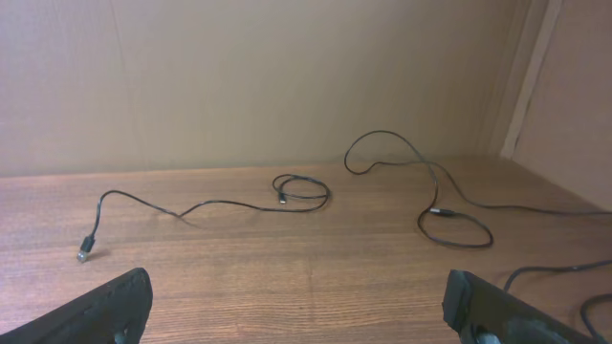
lateral correction for the small plug at (88, 242)	left
